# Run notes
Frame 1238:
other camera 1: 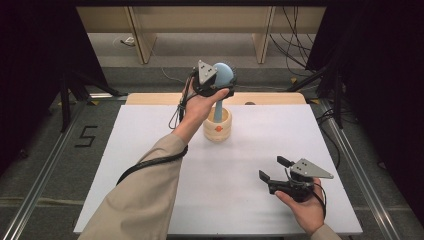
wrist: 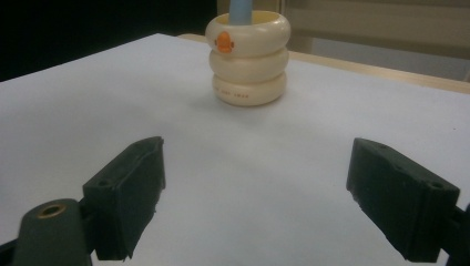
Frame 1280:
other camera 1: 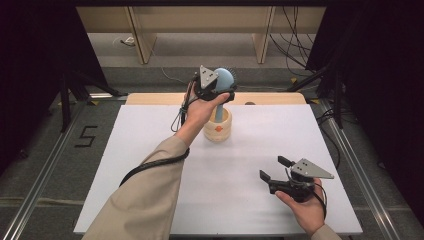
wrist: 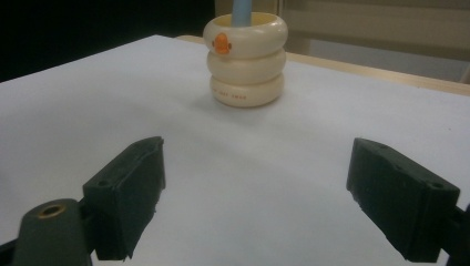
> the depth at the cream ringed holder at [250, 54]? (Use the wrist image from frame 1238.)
Relative to the camera, the cream ringed holder at [250, 54] sits at a depth of 27.4 cm.
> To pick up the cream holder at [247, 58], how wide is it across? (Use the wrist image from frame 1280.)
In reality, the cream holder at [247, 58] is 9.7 cm wide.
